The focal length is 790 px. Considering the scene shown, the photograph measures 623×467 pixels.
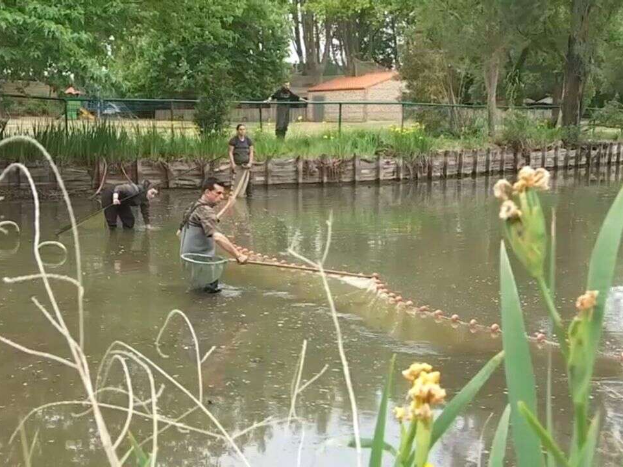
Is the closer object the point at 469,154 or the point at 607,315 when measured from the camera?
the point at 607,315

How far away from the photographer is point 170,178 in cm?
1582

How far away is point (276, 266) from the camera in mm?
8304

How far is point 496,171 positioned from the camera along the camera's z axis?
22.2 metres

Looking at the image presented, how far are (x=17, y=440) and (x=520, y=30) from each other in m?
22.6

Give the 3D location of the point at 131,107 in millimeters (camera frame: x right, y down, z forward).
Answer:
(-4148, -2893, 18071)

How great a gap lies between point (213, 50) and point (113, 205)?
26.0 metres

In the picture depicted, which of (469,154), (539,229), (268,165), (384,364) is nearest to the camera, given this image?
(539,229)

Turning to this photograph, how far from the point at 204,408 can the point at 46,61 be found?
10891 millimetres

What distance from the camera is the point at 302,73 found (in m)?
57.6

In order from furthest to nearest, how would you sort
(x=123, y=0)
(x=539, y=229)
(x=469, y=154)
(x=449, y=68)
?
(x=449, y=68)
(x=469, y=154)
(x=123, y=0)
(x=539, y=229)

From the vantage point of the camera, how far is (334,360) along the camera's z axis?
5743 millimetres

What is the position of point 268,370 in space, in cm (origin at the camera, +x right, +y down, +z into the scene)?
(-30, 95, 549)

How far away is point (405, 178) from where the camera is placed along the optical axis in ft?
62.9

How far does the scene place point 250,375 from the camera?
537 centimetres

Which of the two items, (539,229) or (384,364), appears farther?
(384,364)

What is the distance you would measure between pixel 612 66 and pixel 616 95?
708cm

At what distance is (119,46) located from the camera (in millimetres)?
14716

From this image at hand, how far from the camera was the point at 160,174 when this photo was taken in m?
15.8

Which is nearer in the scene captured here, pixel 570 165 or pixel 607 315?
pixel 607 315

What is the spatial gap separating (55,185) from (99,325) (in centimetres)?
902

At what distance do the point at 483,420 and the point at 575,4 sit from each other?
22838mm

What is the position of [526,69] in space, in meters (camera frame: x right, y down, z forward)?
(11.54, -8.84, 43.08)
